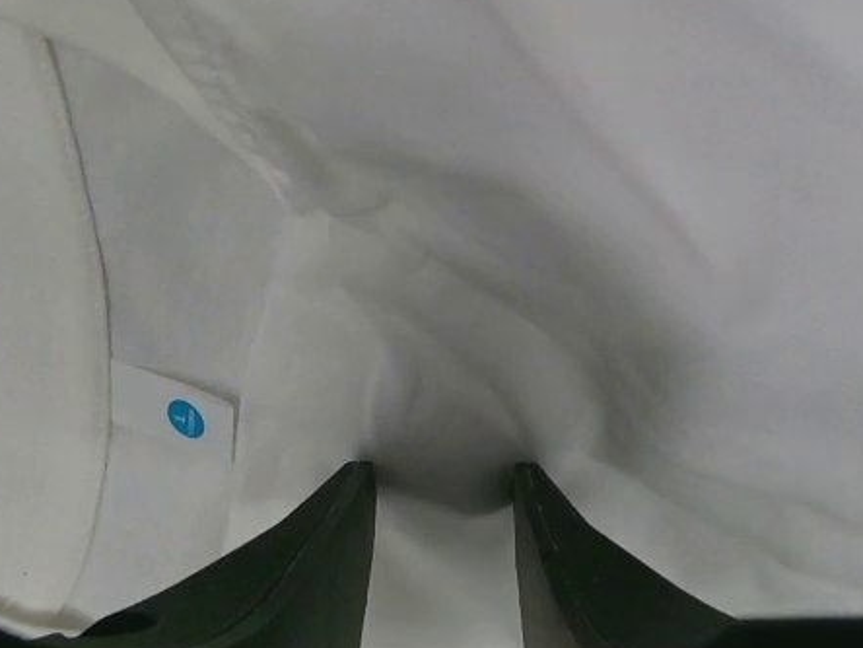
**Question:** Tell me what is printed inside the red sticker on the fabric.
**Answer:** The sticker is blue, not red.

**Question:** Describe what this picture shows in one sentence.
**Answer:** Two dark gripper fingers reach over rumpled white fabric, with a small white tag bearing a round blue mark on the left.

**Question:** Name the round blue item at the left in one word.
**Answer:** Sticker

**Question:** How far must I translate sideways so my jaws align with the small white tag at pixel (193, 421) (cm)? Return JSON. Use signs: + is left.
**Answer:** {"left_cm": 5.1}

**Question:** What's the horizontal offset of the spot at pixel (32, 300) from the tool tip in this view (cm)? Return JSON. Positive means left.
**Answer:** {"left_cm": 8.0}

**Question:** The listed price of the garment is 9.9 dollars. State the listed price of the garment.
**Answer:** 9.9 dollars

